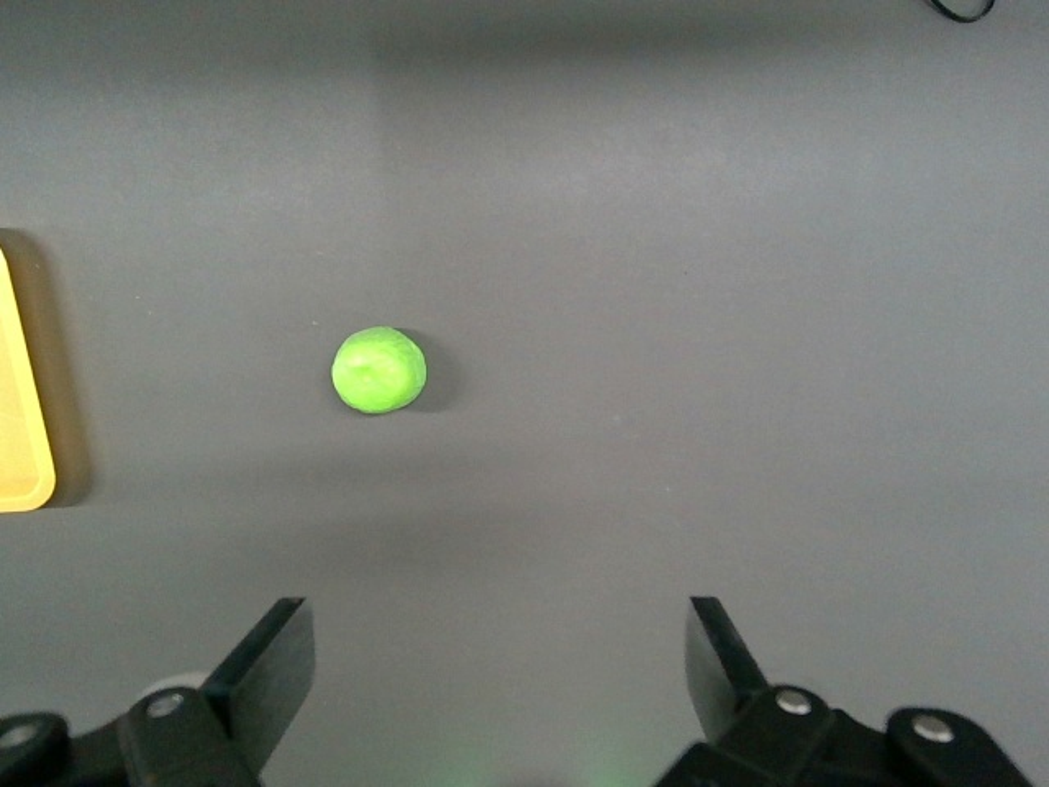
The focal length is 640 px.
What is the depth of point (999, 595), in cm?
62.8
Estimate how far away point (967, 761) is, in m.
0.089
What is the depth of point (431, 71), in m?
0.534
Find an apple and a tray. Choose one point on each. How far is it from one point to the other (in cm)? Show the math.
Apple: at (379, 369), depth ≈ 52.1 cm
Tray: at (20, 410), depth ≈ 59.5 cm
Difference across the image ≈ 36.1 cm
Depth difference = 59.5 − 52.1 = 7.4 cm
Total distance = √(difference across the image² + depth difference²) = √(36.1² + 7.4²) = 36.9 cm
